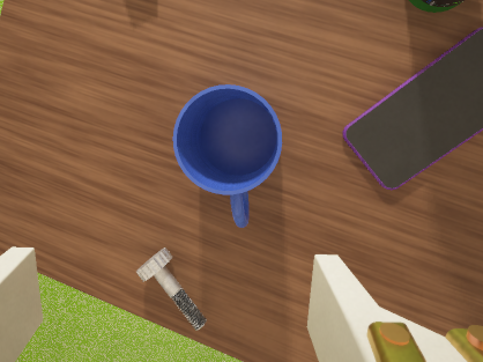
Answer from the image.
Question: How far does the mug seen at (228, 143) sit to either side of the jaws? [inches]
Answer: 0.9 in to the right

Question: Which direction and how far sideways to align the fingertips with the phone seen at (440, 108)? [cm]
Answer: 21.4 cm to the right

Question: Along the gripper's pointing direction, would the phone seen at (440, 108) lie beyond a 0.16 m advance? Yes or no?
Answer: yes

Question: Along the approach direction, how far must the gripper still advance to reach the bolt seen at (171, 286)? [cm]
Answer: about 22.9 cm

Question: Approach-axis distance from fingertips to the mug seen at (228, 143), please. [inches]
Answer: about 10.5 in

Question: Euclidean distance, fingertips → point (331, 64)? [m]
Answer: about 0.302 m

